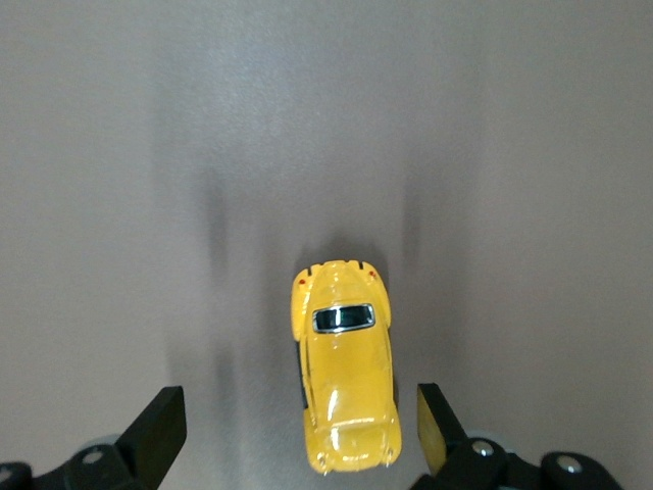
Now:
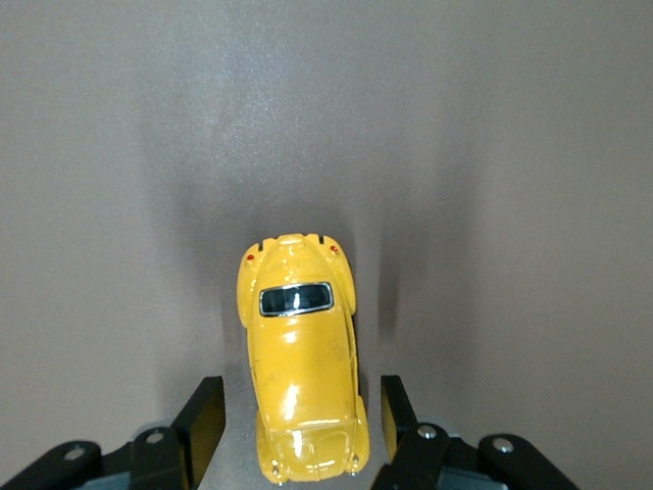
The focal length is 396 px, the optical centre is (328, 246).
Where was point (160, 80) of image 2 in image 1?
[224, 130]
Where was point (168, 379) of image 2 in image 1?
[227, 384]
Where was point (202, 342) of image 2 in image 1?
[256, 352]
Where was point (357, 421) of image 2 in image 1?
[391, 419]
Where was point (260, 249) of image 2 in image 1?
[309, 274]
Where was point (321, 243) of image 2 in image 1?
[361, 269]
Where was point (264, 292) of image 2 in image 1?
[316, 312]
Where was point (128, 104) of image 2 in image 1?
[196, 151]
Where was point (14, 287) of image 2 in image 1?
[99, 306]
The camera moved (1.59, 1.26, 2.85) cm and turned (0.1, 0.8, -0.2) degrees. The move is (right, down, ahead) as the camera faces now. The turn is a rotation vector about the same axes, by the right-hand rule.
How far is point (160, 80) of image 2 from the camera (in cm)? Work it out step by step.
Same point in image 1: (224, 130)
Lens distortion: small
Corrected for the turn = (224, 130) rotated by (-0.1, -0.8, 0.2) degrees = (219, 130)
Parallax in x = 219 − 160 = 59 px
Pixels from centre = 219 − 328 = -109 px
Depth = (focal length × move right − pixels from centre × move ahead) ÷ parallax = (396 × 1.59 − (-109) × 2.85) ÷ 59 = (629.64 − (-310.65)) ÷ 59 = 940.29 ÷ 59 = 15.9 cm
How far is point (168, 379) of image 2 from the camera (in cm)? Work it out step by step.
Same point in image 1: (227, 384)
Lens distortion: small
Corrected for the turn = (227, 384) rotated by (-0.1, -0.8, 0.2) degrees = (221, 385)
Parallax in x = 221 − 168 = 53 px
Pixels from centre = 221 − 328 = -107 px
Depth = (focal length × move right − pixels from centre × move ahead) ÷ parallax = (396 × 1.59 − (-107) × 2.85) ÷ 53 = (629.64 − (-304.95)) ÷ 53 = 934.59 ÷ 53 = 17.6 cm
